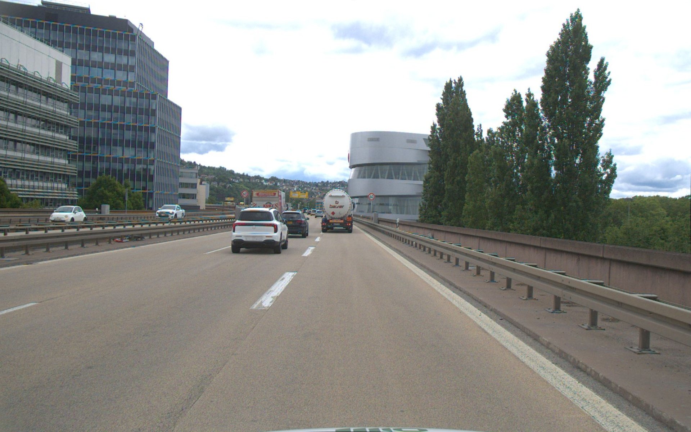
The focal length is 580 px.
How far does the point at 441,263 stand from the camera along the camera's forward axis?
17.7m

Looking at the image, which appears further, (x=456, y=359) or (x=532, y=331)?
(x=532, y=331)

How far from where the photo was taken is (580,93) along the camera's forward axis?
3931 centimetres

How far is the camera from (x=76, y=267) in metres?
15.9

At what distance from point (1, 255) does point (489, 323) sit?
15.8 meters

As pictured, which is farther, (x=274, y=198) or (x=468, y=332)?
(x=274, y=198)

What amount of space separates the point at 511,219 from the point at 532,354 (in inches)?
1762

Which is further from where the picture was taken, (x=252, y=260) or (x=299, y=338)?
(x=252, y=260)

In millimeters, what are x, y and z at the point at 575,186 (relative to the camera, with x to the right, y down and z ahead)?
(16093, -1772, 41716)

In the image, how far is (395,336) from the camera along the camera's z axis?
7380mm

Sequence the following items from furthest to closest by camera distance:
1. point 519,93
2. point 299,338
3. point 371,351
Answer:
point 519,93
point 299,338
point 371,351

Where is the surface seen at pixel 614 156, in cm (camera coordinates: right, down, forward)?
(1829, -371, 4040)

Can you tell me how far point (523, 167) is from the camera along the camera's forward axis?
49870 millimetres

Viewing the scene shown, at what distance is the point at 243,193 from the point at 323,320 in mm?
53707

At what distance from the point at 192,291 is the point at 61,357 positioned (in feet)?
17.0

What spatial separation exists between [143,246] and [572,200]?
91.7 feet

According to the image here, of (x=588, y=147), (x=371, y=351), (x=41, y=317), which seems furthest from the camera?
(x=588, y=147)

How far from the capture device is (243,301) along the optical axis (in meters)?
10.1

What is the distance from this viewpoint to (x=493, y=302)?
9987 mm

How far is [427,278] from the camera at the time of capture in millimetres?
14350

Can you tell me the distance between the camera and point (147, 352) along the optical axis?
6.29 meters

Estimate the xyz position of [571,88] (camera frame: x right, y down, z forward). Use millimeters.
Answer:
(15563, -8373, 41009)

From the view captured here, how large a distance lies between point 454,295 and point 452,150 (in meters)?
62.1
